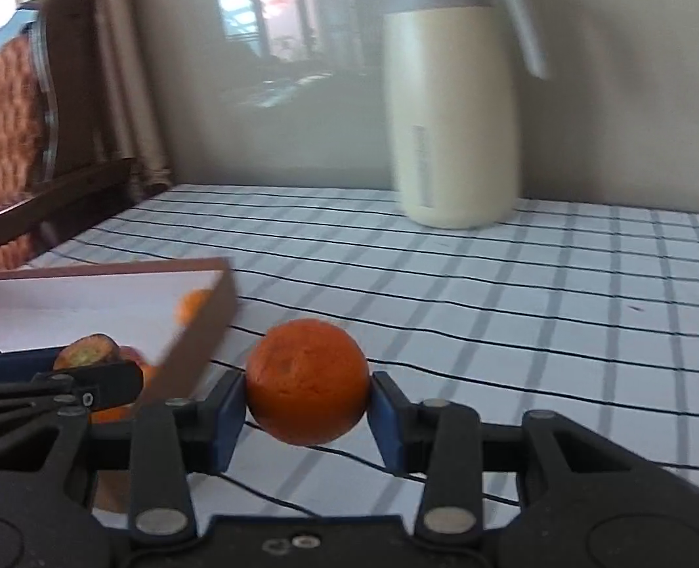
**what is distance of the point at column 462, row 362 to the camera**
11.8 in

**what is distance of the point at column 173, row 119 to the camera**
30.7 in

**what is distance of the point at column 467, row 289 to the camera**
14.9 in

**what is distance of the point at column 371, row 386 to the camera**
5.4 in

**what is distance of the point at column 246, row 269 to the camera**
18.1 in

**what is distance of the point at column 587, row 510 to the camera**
2.3 in

